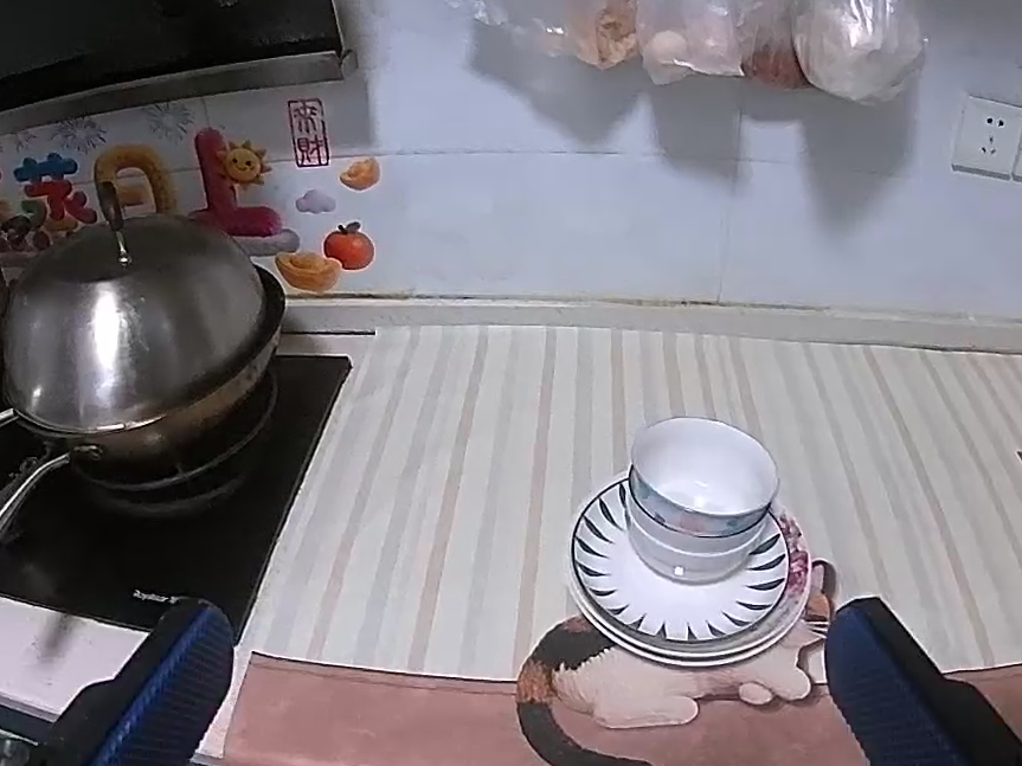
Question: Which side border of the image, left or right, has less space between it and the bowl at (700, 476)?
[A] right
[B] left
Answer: A

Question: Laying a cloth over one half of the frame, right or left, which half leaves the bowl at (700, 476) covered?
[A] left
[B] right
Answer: B

